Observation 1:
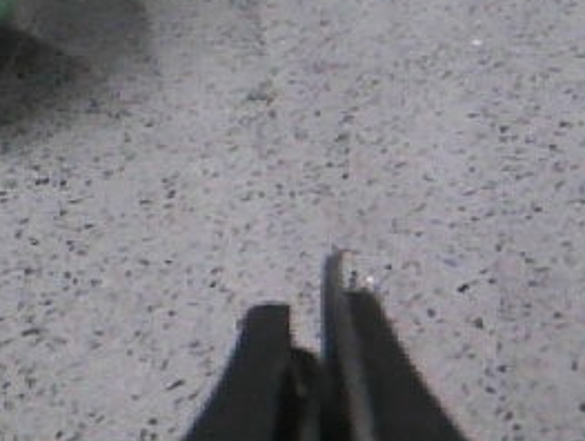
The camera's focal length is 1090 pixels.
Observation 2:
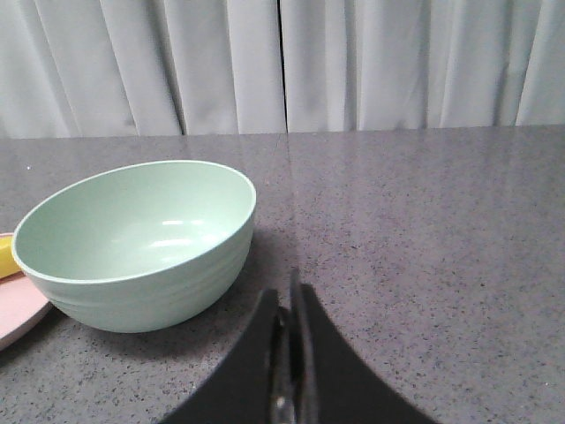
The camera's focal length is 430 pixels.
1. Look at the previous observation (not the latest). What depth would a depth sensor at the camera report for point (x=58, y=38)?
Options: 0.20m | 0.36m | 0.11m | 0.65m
0.36m
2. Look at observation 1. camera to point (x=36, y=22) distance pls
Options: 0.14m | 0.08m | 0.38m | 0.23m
0.38m
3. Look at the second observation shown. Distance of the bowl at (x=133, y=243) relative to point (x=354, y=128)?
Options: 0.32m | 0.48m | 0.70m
0.48m
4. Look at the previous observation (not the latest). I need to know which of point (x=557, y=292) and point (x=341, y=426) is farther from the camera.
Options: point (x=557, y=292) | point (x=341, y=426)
point (x=557, y=292)
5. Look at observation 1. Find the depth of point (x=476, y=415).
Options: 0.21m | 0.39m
0.21m
